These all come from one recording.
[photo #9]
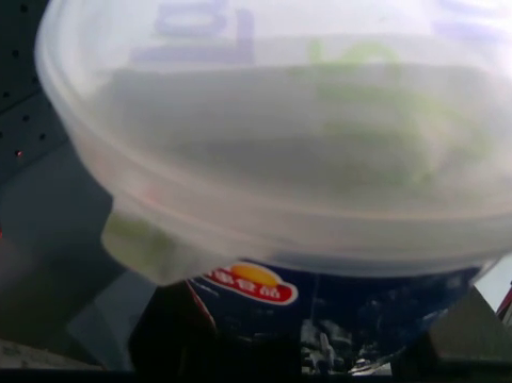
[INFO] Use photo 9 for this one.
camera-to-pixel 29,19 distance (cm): 28.4
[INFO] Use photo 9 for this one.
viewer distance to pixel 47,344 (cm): 25.1
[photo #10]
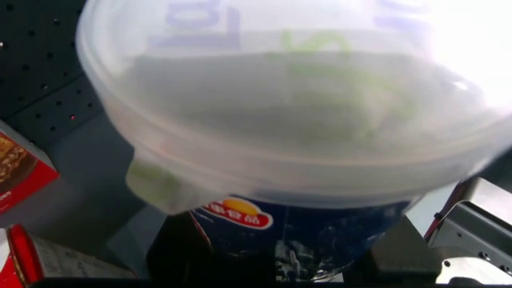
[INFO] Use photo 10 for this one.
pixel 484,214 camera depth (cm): 38.0
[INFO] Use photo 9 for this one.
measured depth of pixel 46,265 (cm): 28.3
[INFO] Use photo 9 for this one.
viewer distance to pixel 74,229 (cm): 30.0
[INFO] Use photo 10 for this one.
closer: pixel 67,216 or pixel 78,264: pixel 78,264
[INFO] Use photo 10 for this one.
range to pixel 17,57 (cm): 25.7
